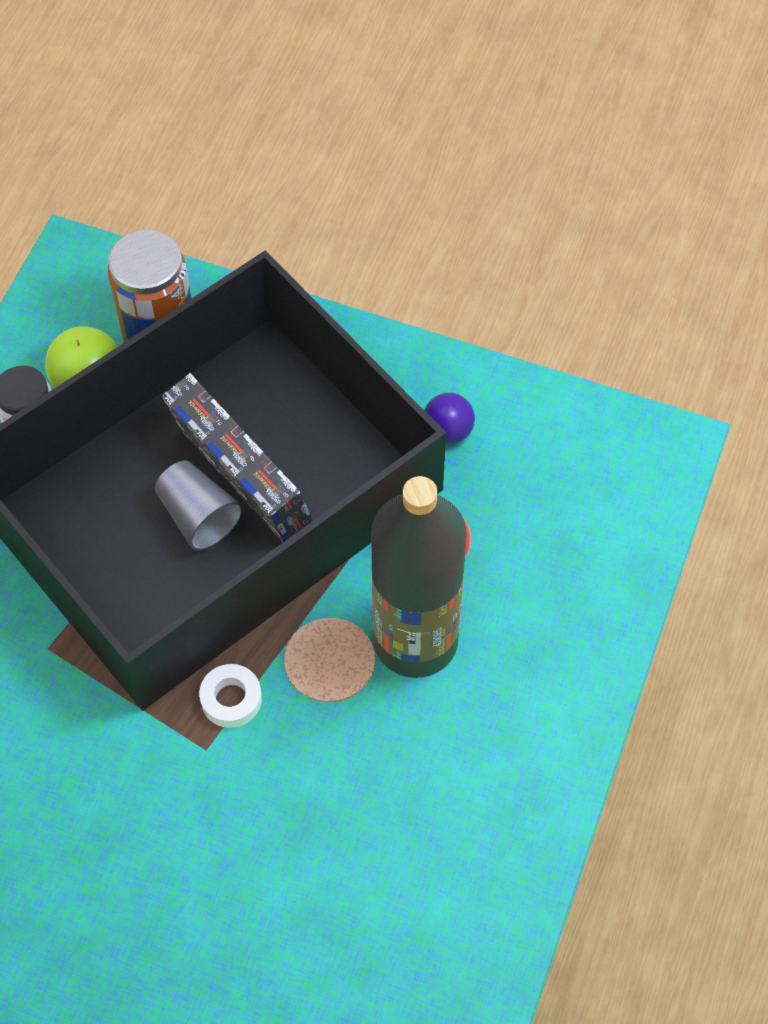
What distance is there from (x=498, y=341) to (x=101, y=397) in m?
1.263

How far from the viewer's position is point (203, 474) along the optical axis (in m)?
1.876

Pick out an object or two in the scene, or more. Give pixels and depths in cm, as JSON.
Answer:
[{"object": "bottle", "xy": [417, 580], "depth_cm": 162.5}]

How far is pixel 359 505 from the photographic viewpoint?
180.3 cm

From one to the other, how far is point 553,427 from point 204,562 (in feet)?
1.348

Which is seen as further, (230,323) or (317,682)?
(230,323)

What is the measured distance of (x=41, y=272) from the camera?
206.5 cm

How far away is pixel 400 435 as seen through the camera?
1911 millimetres

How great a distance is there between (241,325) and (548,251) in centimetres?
126.0

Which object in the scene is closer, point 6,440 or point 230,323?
point 6,440

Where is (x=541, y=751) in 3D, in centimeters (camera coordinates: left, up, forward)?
(-15.7, -23.9, 178.3)

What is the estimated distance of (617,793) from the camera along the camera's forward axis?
2668mm

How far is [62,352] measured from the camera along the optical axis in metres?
1.924

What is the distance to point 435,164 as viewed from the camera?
3.240m

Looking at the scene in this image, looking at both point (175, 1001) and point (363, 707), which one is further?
point (363, 707)

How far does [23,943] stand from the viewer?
5.552 feet

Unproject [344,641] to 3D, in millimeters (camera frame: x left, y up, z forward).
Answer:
(41, -133, 1836)

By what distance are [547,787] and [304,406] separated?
0.507 m
